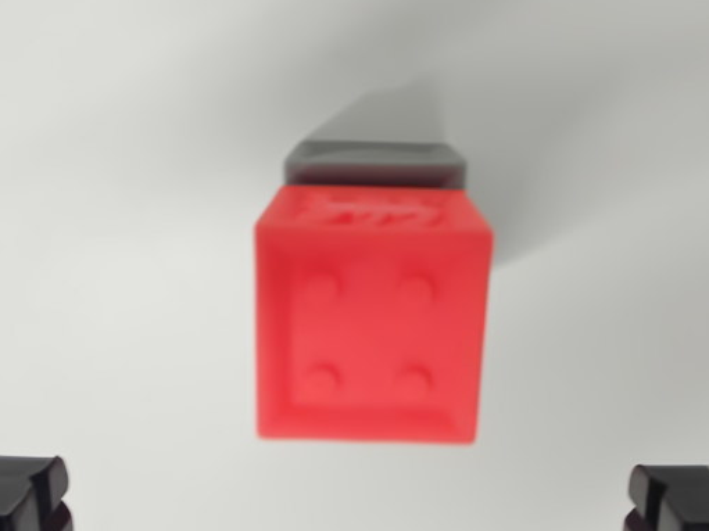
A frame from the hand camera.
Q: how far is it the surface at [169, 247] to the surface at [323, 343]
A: ~12.2 centimetres
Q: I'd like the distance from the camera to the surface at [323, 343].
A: ~16.9 centimetres
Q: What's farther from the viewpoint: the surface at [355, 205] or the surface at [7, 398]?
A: the surface at [7, 398]
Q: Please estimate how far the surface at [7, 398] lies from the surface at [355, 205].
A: ~18.8 centimetres
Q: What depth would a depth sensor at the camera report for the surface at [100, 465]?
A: ~29.5 centimetres
